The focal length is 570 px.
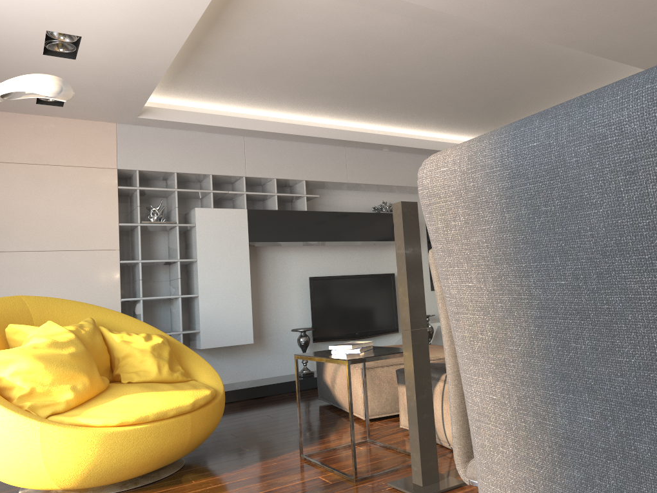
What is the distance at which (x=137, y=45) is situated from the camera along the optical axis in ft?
12.0

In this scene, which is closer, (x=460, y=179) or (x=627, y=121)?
(x=627, y=121)

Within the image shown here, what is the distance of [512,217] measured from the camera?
40cm

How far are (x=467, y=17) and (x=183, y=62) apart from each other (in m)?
2.16

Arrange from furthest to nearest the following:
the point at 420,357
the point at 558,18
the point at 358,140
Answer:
1. the point at 358,140
2. the point at 558,18
3. the point at 420,357

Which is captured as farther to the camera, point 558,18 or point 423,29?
point 423,29

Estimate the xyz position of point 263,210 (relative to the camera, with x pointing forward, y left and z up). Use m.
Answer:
(5.67, 0.63, 0.35)

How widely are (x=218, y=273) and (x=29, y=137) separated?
186 cm

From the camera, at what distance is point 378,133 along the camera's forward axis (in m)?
6.30

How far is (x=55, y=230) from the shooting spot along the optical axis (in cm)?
482

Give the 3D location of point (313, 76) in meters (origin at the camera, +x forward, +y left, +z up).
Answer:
(4.70, 0.12, 1.40)

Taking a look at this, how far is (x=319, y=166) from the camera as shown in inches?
237

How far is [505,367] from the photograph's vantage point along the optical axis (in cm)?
44

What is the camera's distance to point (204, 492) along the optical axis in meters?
2.73

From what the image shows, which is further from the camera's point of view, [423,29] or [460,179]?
[423,29]

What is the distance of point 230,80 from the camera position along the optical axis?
4.74 metres

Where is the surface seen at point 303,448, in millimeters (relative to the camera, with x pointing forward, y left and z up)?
(3350, 140, -1176)

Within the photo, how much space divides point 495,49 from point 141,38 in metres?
2.53

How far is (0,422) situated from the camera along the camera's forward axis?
8.27ft

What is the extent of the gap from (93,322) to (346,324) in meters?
3.11

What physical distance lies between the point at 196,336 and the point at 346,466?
2789mm

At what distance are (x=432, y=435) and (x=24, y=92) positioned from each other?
7.18ft

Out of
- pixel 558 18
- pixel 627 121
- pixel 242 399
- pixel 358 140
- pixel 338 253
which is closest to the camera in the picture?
pixel 627 121
